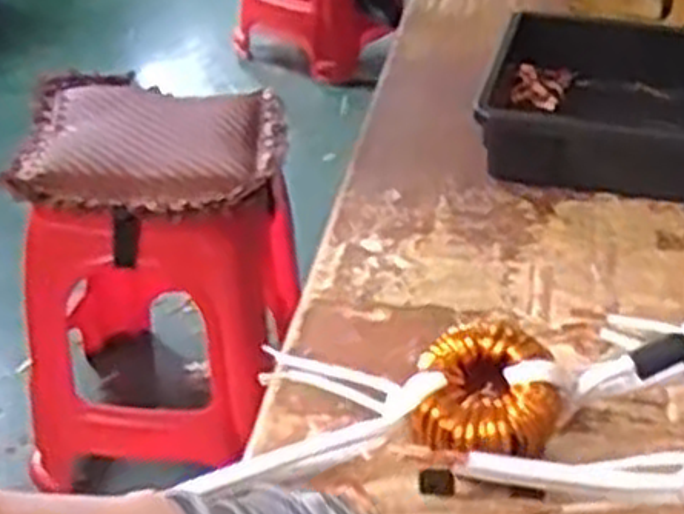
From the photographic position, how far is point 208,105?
1448 mm

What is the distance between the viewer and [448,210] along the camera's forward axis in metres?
0.784

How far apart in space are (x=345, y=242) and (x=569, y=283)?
159 mm

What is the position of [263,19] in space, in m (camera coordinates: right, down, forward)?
(-0.171, -0.538, 2.470)

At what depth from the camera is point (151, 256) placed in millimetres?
1340

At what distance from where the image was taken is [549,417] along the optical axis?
1.772 ft

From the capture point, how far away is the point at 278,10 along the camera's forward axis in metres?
2.456

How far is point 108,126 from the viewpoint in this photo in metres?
1.387

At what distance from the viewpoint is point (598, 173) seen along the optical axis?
0.793 metres

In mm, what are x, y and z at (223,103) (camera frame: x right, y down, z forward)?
(-152, -201, 1442)

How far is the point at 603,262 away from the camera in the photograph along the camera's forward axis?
0.726m

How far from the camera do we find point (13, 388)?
5.669ft

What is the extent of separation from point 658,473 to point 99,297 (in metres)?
1.220

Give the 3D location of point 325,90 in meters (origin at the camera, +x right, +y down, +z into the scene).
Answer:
(-0.033, -0.381, 2.471)

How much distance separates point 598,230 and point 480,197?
9.4 cm

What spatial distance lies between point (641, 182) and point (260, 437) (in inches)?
14.63
